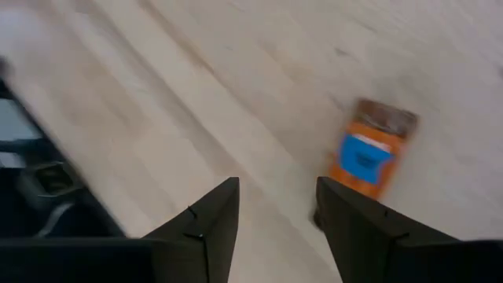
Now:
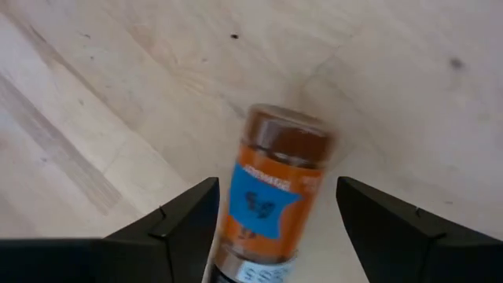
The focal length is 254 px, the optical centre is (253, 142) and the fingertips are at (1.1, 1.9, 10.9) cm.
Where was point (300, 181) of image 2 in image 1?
[395, 146]
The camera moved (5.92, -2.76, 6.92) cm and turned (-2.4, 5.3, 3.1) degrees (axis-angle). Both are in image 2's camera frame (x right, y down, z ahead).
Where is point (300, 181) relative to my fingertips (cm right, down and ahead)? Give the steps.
Same point in image 1: (395, 146)
Lens distortion: small
With the camera's turn undone = (395, 146) rotated by (2.4, -5.3, -3.1) degrees = (365, 129)
Disparity in x = 365 - 300 = 65 px
Pixels from centre = 365 - 253 = 112 px
Depth = (focal length × move right - pixels from centre × move ahead) / disparity = (254 × 5.92 - 112 × 6.92) / 65 = (1503.68 - 775.04) / 65 = 728.64 / 65 = 11.2 cm
Right of the camera = (x - centre x) × depth / focal length = (300 - 253) × 11.2 / 254 = 2.1 cm
Down from the camera = (y - centre y) × depth / focal length = (181 - 142) × 11.2 / 254 = 1.7 cm
Offset = (right, down, depth) - fingertips = (2.1, 1.7, 11.2) - (1.1, 1.9, 10.9) = (1.0, -0.2, 0.3) cm
Between the fingers? yes
